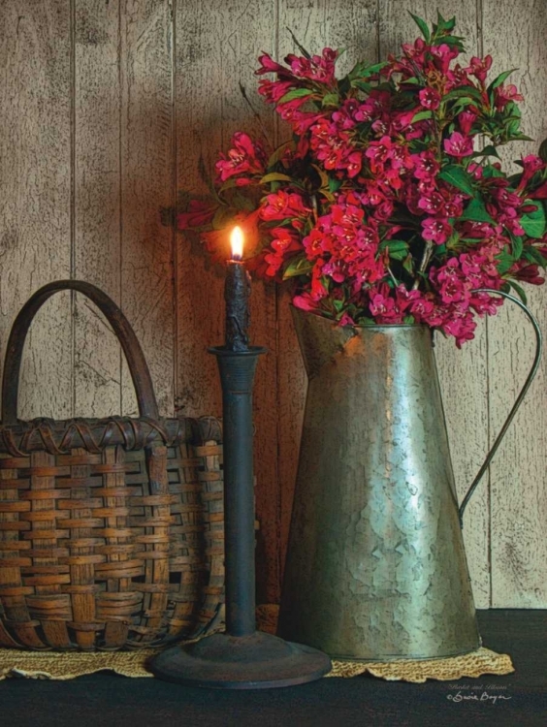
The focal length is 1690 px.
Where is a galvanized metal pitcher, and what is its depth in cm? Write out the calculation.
Location: (377, 501)
Endpoints: (369, 327), (383, 658)
Size in pixels = √((383 − 369)² + (658 − 327)²) = 331 px
Actual size ≈ 26.9 cm
Distance from the camera = focal length × actual size / size in pixels = 1690 × 26.9 / 331 = 137.3 cm
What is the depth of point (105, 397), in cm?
160.9
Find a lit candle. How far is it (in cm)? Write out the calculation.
Location: (237, 297)
Endpoints: (237, 227), (237, 350)
Size in pixels = 350 − 227 = 123 px
Actual size ≈ 9.5 cm
Distance from the camera = focal length × actual size / size in pixels = 1690 × 9.5 / 123 = 130.5 cm
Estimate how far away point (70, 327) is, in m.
1.608
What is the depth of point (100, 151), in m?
1.611
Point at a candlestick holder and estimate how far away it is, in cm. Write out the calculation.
Location: (241, 634)
Endpoints: (236, 352), (241, 686)
Size in pixels = √((241 − 236)² + (686 − 352)²) = 334 px
Actual size ≈ 25.9 cm
Distance from the camera = focal length × actual size / size in pixels = 1690 × 25.9 / 334 = 131.1 cm
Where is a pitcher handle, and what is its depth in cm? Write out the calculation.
Location: (519, 396)
Endpoints: (463, 524), (527, 307)
Size in pixels = √((527 − 463)² + (524 − 307)²) = 226 px
Actual size ≈ 18.6 cm
Distance from the camera = focal length × actual size / size in pixels = 1690 × 18.6 / 226 = 139.1 cm
